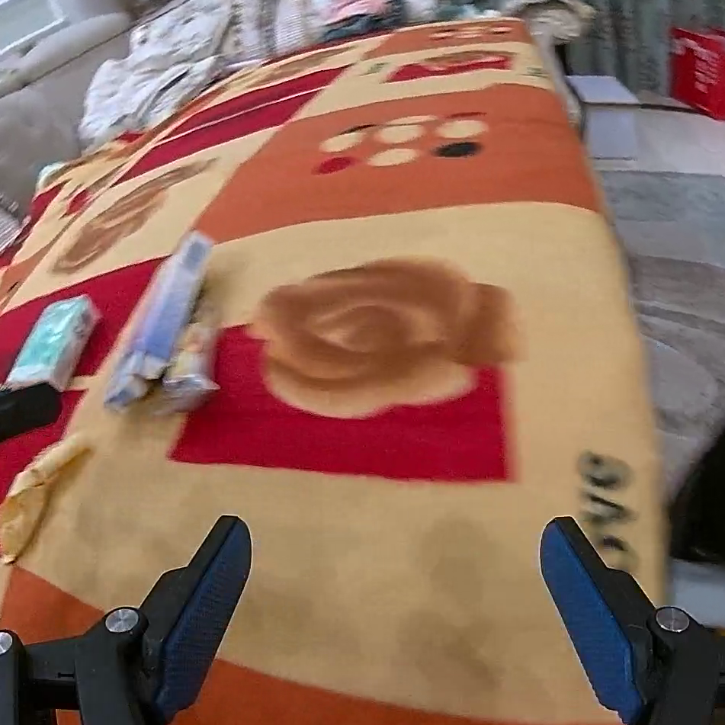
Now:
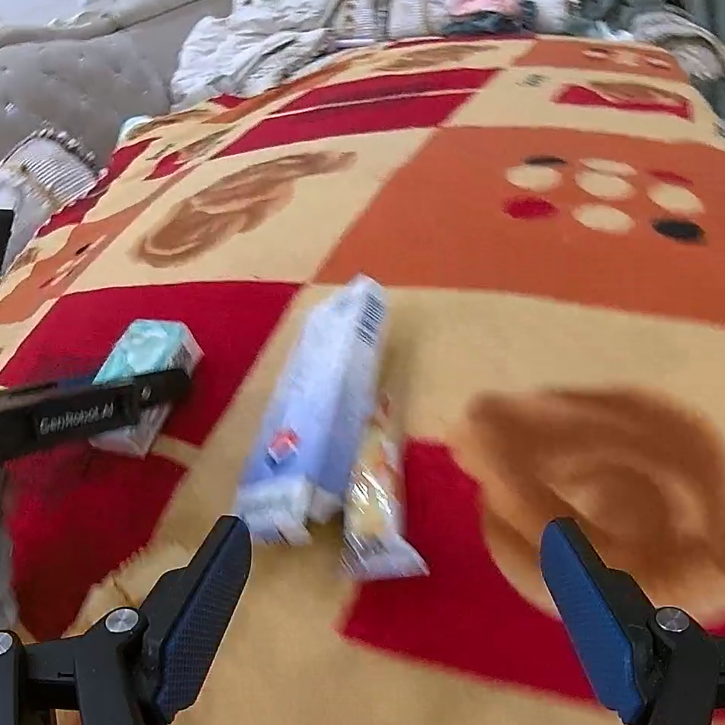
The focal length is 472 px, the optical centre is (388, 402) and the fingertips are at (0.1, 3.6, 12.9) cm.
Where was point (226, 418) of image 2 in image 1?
[112, 352]
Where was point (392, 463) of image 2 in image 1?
[202, 339]
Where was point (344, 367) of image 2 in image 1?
[171, 286]
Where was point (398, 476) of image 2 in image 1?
[207, 346]
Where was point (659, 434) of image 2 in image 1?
[405, 282]
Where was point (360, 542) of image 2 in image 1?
[173, 384]
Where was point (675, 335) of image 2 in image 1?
[435, 218]
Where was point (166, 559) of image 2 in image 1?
[68, 442]
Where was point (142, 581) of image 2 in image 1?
[48, 461]
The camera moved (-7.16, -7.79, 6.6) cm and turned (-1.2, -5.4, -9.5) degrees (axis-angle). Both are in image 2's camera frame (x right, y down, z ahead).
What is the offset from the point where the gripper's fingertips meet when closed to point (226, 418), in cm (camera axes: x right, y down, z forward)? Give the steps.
Same point in image 1: (112, 352)
Lens distortion: too large to triangulate
Depth by eye ≈ 23.3 cm
Right of the camera ≈ -8.4 cm
Down from the camera ≈ 0.8 cm
Offset = (right, down, depth) - fingertips = (-8.4, 0.8, 23.3) - (0.1, 3.6, 12.9) = (-8.5, -2.8, 10.4) cm
Would closing now pinch that exact spot? no
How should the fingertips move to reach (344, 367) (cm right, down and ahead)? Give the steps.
Same point in image 1: (171, 286)
Lens distortion: too large to triangulate
Depth by eye ≈ 19.2 cm
Right of the camera = (x - centre x) × depth / focal length = (344 - 388) × 19.2 / 472 = -1.8 cm
Down from the camera = (y - centre y) × depth / focal length = (367 - 402) × 19.2 / 472 = -1.4 cm
Offset = (right, down, depth) - fingertips = (-1.8, -1.4, 19.2) - (0.1, 3.6, 12.9) = (-1.9, -5.0, 6.3) cm
Would closing now pinch that exact spot? no
